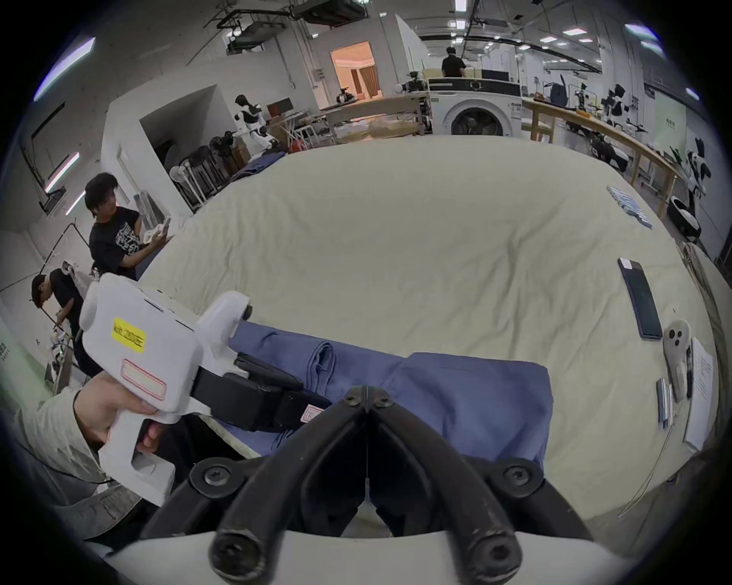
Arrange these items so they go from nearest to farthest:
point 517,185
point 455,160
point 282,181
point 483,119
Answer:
point 517,185
point 455,160
point 282,181
point 483,119

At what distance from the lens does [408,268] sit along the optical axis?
326 millimetres

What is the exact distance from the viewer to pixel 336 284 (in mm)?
340

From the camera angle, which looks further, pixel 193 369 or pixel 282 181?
pixel 282 181

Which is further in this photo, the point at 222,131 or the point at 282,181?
the point at 222,131

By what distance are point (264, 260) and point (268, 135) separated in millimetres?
4018

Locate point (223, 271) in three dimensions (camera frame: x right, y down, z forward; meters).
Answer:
(-0.335, -0.049, 0.439)

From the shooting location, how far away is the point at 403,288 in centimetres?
30.7

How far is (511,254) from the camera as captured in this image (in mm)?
292

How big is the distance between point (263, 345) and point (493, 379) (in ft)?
0.899

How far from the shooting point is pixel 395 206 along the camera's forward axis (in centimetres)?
43.7

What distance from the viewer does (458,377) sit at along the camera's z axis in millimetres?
184

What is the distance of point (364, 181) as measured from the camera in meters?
0.551

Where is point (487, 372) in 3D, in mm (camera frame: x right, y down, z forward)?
(118, 78, 180)

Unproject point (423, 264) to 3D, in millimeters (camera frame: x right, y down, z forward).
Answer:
(89, -43, 324)

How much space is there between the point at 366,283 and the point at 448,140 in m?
0.777

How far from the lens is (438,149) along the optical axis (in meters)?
0.628

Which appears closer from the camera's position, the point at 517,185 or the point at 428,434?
the point at 428,434

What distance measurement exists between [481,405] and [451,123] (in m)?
1.552

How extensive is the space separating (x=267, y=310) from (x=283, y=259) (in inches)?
4.66

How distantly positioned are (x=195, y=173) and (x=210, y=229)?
439.8 cm

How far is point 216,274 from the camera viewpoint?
0.439 m

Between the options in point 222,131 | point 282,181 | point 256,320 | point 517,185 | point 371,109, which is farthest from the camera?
point 222,131
